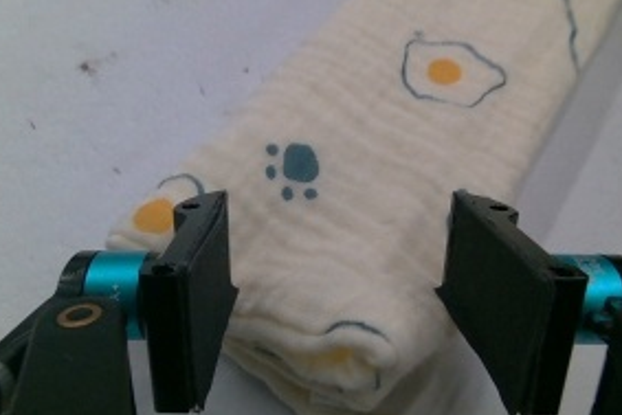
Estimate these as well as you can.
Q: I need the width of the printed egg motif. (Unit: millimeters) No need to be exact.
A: 30 mm.
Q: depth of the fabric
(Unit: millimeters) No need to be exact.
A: 132 mm.
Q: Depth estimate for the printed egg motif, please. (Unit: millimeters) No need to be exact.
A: 140 mm.
